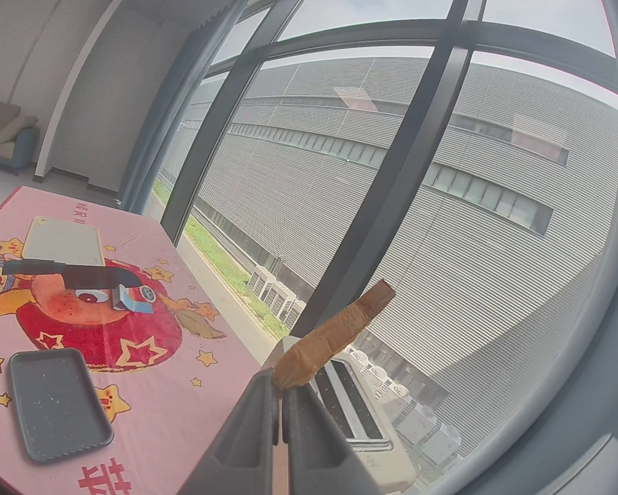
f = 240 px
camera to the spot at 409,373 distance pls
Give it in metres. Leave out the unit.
0.602
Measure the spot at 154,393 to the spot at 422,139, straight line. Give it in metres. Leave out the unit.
0.869
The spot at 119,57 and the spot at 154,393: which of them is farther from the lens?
spot at 119,57
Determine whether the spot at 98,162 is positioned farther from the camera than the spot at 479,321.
yes
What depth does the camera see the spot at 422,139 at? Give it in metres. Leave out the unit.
0.654
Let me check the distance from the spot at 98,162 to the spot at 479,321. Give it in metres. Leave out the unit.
4.327
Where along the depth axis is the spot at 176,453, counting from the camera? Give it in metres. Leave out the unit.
0.209
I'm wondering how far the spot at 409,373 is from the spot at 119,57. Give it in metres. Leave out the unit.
4.385
